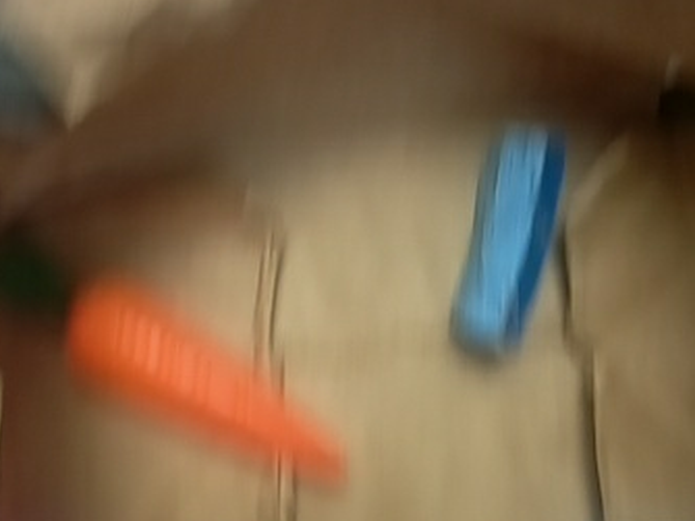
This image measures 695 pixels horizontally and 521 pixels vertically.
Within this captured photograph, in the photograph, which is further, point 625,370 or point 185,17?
point 625,370

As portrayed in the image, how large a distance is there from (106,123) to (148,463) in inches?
4.41

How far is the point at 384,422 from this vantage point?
22.8cm

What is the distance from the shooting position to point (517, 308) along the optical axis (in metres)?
0.21

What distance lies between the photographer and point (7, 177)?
211 mm

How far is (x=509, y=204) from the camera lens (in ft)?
0.74

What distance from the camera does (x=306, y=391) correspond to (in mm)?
228

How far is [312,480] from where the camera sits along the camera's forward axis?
0.721 feet

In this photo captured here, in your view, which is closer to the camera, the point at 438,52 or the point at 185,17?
the point at 185,17

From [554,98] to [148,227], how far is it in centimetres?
14.8

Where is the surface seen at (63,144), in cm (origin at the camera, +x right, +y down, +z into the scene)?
(-9.1, -3.8, 21.9)

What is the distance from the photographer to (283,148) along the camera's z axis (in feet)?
0.80

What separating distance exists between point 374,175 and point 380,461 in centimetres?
9.9

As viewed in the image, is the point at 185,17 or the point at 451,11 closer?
the point at 185,17

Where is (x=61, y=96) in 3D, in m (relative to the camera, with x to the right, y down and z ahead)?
(-0.062, -0.036, 0.148)

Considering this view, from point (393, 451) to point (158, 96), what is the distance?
0.459ft

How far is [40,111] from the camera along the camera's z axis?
0.485 feet

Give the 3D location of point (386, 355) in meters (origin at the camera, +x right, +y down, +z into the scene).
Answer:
(0.014, 0.032, 0.233)

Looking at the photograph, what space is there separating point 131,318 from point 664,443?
181 millimetres

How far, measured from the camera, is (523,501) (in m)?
0.22

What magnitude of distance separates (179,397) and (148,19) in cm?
10.9
